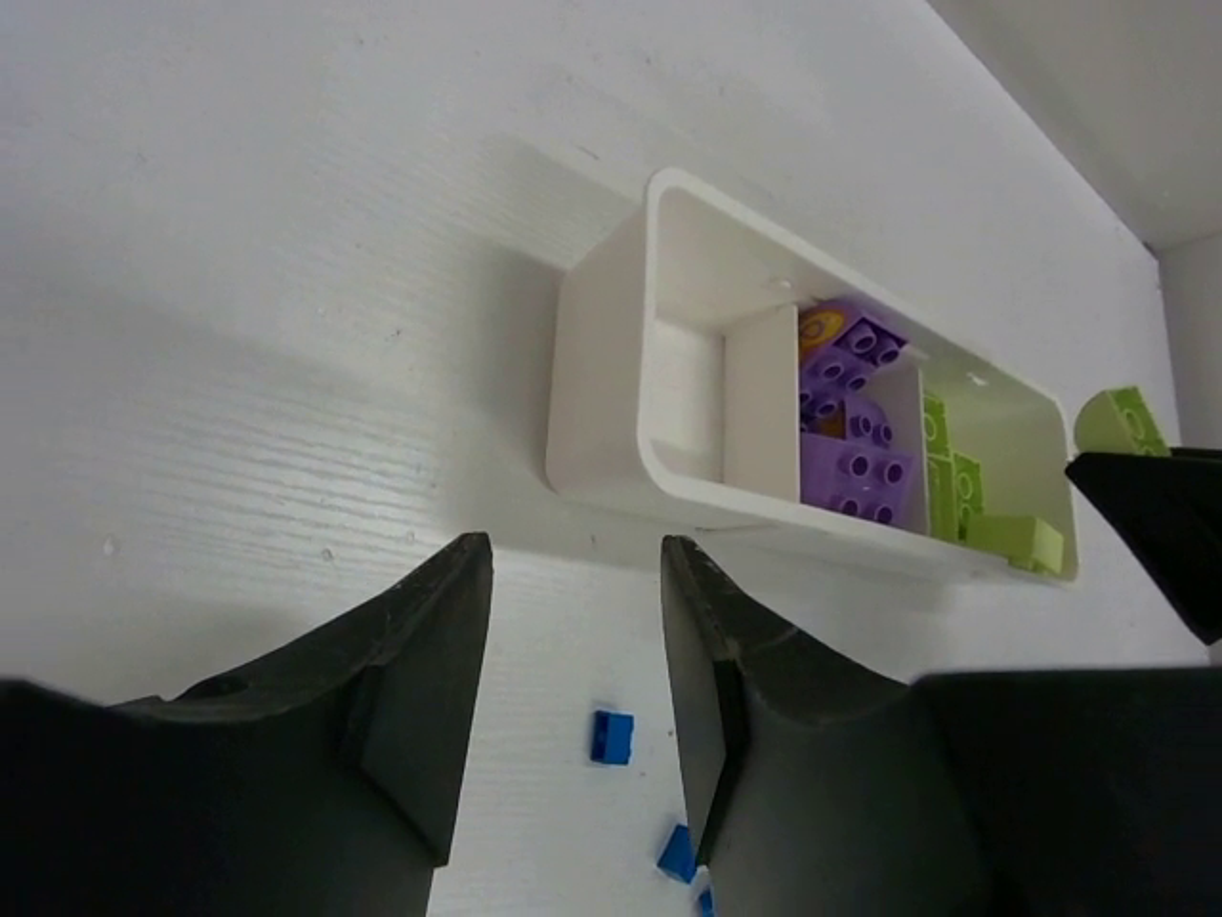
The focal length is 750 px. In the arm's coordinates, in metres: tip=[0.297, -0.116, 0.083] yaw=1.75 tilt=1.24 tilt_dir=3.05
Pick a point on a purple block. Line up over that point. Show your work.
Purple block: pixel (854, 478)
Going straight down, the gripper lands at: (420, 586)
Offset right in the picture ≈ 0.141 m
Offset up in the picture ≈ 0.042 m
Picture right, in the arm's axes = (cos(yaw), sin(yaw)) = (cos(1.75), sin(1.75)) = (-0.178, 0.984)
Picture up, in the arm's axes = (-sin(yaw), cos(yaw)) = (-0.984, -0.178)
Move = offset right × picture right + offset up × picture up = 0.141 × (-0.178, 0.984) + 0.042 × (-0.984, -0.178) = (-0.066, 0.131) m
New position = tip + move = (0.297, -0.116) + (-0.066, 0.131) = (0.231, 0.015) m
Length of the move = √((-0.066)² + 0.131²) = 0.147 m
Lined up to begin with (within 0.02 m)? 0.147 ≥ 0.02, so no
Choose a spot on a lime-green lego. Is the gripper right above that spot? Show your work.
Lime-green lego: pixel (1114, 421)
Going straight down, the gripper lands at: (420, 586)
Offset right in the picture ≈ 0.237 m
Offset up in the picture ≈ 0.067 m
Picture right, in the arm's axes = (cos(yaw), sin(yaw)) = (cos(1.75), sin(1.75)) = (-0.178, 0.984)
Picture up, in the arm's axes = (-sin(yaw), cos(yaw)) = (-0.984, -0.178)
Move = offset right × picture right + offset up × picture up = 0.237 × (-0.178, 0.984) + 0.067 × (-0.984, -0.178) = (-0.108, 0.221) m
New position = tip + move = (0.297, -0.116) + (-0.108, 0.221) = (0.189, 0.105) m
Length of the move = √((-0.108)² + 0.221²) = 0.246 m
Lined up (within 0.02 m)? 0.246 ≥ 0.02, so no
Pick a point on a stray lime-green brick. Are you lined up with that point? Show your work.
Stray lime-green brick: pixel (940, 434)
Going straight down, the gripper lands at: (420, 586)
Offset right in the picture ≈ 0.254 m
Offset up in the picture ≈ 0.086 m
Picture right, in the arm's axes = (cos(yaw), sin(yaw)) = (cos(1.75), sin(1.75)) = (-0.178, 0.984)
Picture up, in the arm's axes = (-sin(yaw), cos(yaw)) = (-0.984, -0.178)
Move = offset right × picture right + offset up × picture up = 0.254 × (-0.178, 0.984) + 0.086 × (-0.984, -0.178) = (-0.130, 0.235) m
New position = tip + move = (0.297, -0.116) + (-0.130, 0.235) = (0.167, 0.119) m
Length of the move = √((-0.130)² + 0.235²) = 0.269 m
Lined up (within 0.02 m)? 0.269 ≥ 0.02, so no
